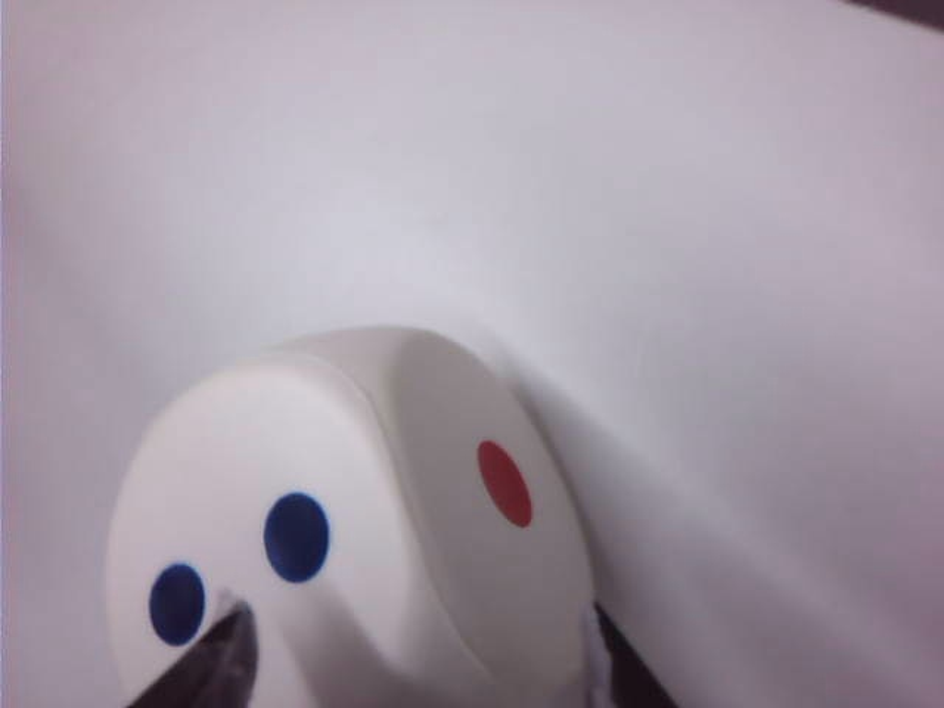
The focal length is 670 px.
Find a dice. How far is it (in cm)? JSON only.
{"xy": [351, 486], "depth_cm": 12.0}
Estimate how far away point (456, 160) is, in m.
0.242
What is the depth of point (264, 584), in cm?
12.4
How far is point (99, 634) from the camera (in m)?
0.273
